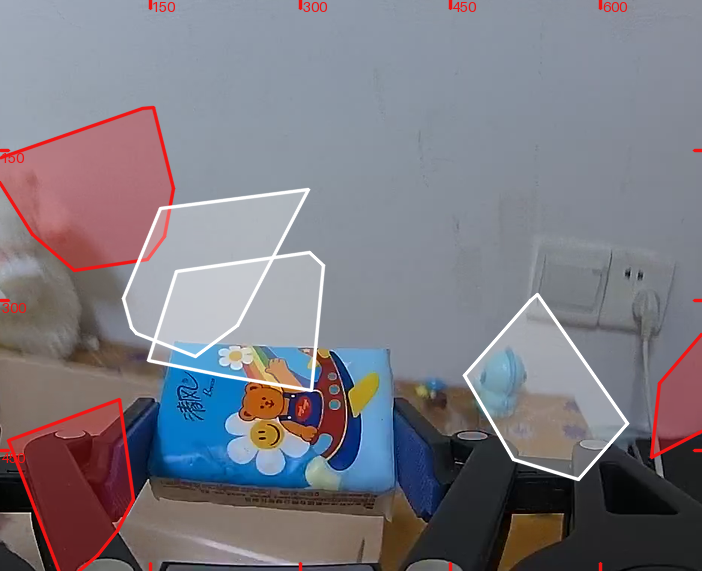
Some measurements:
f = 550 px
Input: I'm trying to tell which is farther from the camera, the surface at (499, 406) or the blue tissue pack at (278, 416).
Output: surface at (499, 406)
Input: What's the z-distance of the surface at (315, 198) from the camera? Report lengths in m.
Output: 0.578
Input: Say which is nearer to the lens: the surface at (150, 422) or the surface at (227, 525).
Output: surface at (150, 422)
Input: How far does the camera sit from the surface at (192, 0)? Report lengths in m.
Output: 0.523
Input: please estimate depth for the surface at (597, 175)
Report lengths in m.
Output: 0.545
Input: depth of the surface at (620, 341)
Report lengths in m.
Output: 0.593
